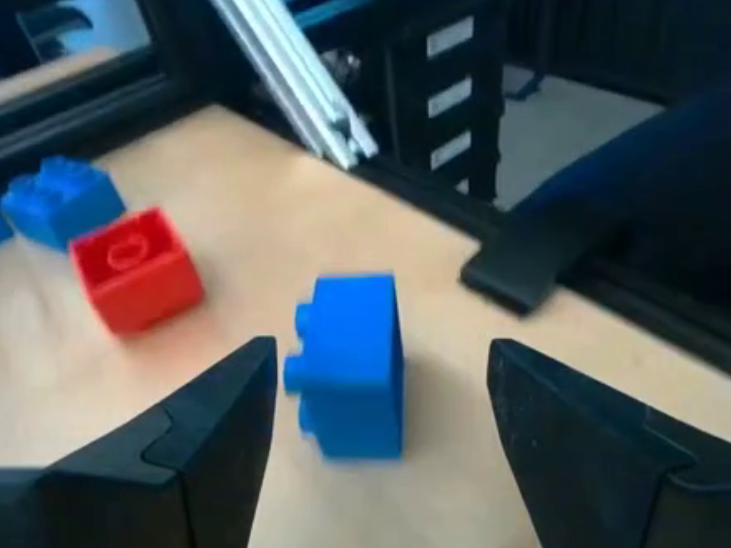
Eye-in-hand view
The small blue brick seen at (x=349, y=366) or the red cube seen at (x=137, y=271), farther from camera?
red cube
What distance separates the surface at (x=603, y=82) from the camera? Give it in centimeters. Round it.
183
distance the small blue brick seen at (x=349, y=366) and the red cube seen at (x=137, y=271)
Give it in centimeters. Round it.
8
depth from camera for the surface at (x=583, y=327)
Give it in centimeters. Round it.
15
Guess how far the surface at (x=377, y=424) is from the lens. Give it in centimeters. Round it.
12
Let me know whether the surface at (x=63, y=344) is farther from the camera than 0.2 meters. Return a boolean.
false
